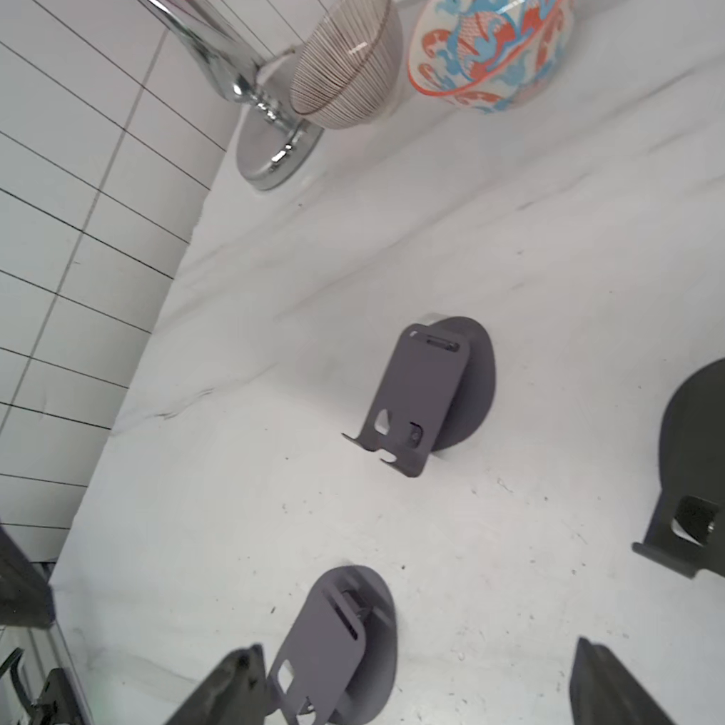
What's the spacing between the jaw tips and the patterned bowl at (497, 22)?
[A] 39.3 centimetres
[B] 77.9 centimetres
[A] 39.3 centimetres
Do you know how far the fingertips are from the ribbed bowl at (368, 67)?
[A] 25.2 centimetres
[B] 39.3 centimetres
[B] 39.3 centimetres
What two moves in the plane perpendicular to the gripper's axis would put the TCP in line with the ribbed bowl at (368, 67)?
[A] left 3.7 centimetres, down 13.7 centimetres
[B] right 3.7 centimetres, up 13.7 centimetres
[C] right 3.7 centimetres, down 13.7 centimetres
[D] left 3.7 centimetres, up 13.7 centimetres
[D] left 3.7 centimetres, up 13.7 centimetres
